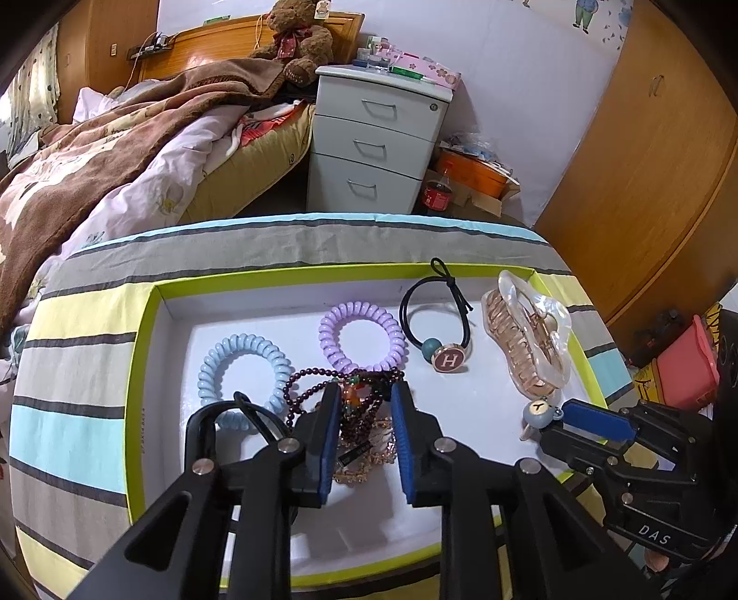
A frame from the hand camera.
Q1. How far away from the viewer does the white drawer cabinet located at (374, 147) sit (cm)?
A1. 76.6 cm.

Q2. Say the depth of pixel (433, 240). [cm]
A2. 24.9 cm.

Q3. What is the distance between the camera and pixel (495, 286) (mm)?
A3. 207 mm.

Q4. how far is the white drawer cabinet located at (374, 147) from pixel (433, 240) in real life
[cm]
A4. 68.8 cm.

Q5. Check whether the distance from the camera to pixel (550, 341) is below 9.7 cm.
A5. No.

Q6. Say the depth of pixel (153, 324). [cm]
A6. 12.6 cm.

